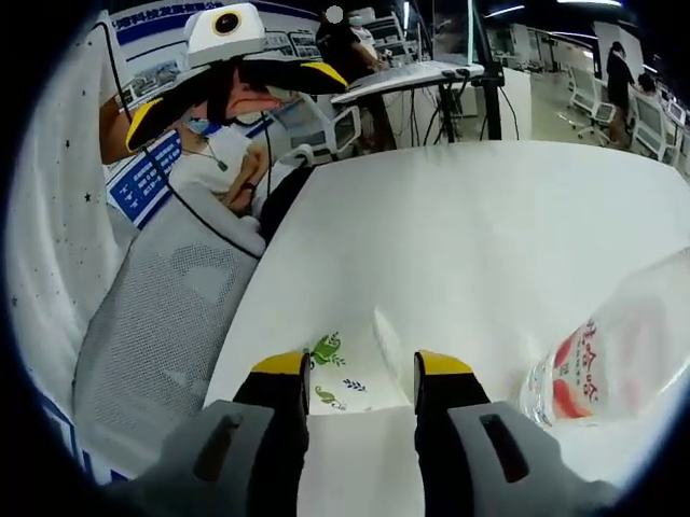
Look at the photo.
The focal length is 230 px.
What depth would a depth sensor at the camera report for the spot at (443,279)? about 20.2cm
Say the depth of the packet @ (350,376). about 11.4cm
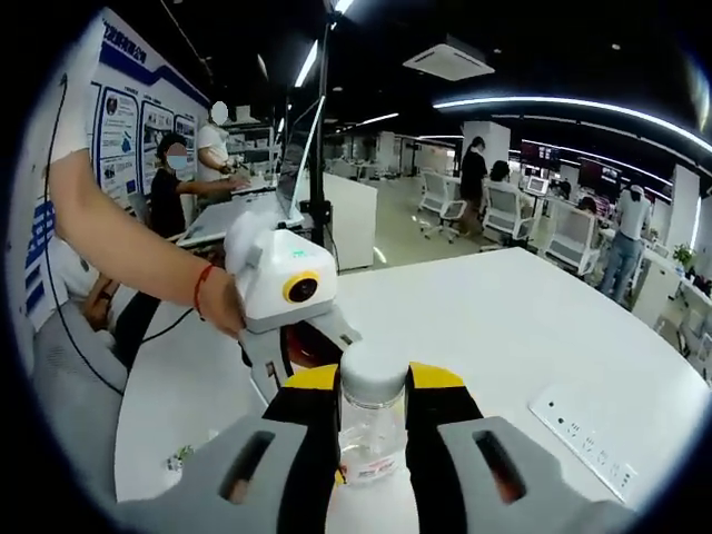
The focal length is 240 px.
What depth would a depth sensor at the camera report for the spot at (554,260)? about 177.6cm
Say the depth of the spot at (348,199). about 193.5cm
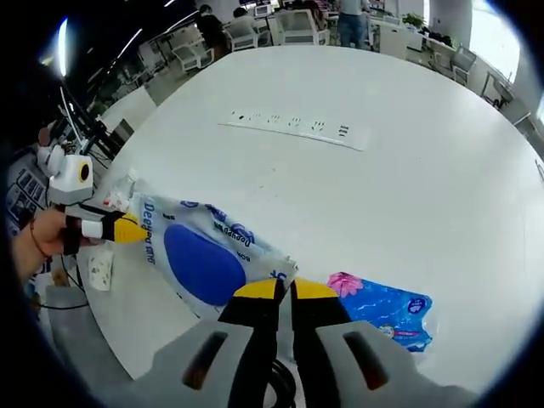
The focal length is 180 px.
What depth would a depth sensor at the camera report for the spot at (250,292)? about 9.0cm
Say the depth of the blue oval lid @ (204,255). about 15.0cm
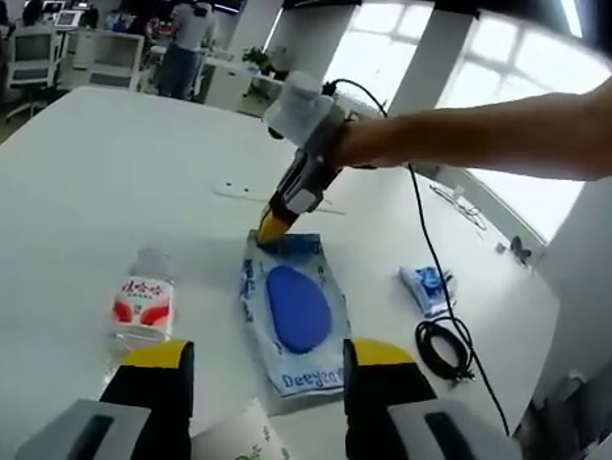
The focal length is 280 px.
What depth would a depth sensor at the camera report for the red label @ (142,302)? about 17.4cm
Say the depth of the small blue packet @ (424,289). about 44.4cm
